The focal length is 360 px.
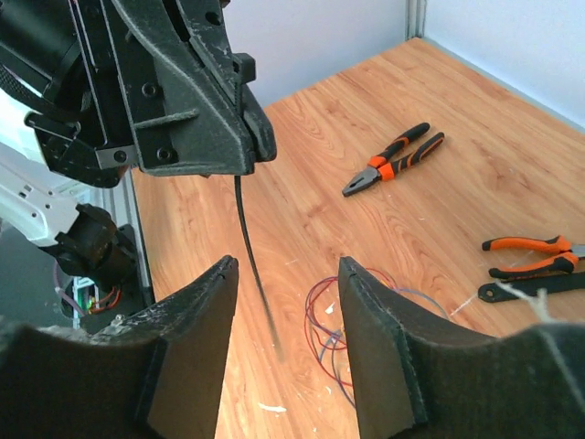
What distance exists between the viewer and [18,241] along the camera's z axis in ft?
2.287

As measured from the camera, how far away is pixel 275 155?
123 millimetres

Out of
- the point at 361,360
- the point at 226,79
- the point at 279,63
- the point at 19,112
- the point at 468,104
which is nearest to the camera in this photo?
the point at 361,360

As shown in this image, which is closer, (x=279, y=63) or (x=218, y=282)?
(x=218, y=282)

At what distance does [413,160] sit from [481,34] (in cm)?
32.4

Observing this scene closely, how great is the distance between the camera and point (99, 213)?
49.7 cm

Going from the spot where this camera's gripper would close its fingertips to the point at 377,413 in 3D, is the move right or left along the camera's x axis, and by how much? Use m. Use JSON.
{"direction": "right", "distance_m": 0.027}

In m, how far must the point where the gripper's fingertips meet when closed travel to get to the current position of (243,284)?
0.386

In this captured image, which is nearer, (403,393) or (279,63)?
(403,393)

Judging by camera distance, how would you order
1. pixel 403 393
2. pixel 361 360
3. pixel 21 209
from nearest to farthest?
pixel 403 393 < pixel 361 360 < pixel 21 209

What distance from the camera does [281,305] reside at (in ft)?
1.606

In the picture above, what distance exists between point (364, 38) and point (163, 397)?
2.914 ft

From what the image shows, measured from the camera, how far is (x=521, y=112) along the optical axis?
601 millimetres

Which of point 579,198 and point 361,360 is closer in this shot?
point 361,360

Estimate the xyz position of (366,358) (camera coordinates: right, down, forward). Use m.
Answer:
(0.021, 0.038, 0.094)

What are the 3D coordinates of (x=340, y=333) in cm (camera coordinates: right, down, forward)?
(6.4, 14.6, 44.8)

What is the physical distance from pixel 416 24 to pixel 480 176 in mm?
476

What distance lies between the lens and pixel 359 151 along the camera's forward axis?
24.91 inches

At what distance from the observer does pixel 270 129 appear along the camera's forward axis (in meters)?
0.121

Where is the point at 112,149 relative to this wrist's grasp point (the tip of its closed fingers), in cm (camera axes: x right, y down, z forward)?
(-8.0, -5.3, 2.4)

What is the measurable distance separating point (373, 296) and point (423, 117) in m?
0.626

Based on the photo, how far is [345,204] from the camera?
1.868 ft

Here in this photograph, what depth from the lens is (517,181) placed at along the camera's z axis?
523 millimetres

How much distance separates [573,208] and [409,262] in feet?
0.771

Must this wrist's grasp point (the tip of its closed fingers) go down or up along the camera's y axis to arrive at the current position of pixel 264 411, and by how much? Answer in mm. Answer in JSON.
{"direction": "down", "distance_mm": 208}

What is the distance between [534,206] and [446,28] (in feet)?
1.525

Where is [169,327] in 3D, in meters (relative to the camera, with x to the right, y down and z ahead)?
(-0.025, 0.023, 0.074)
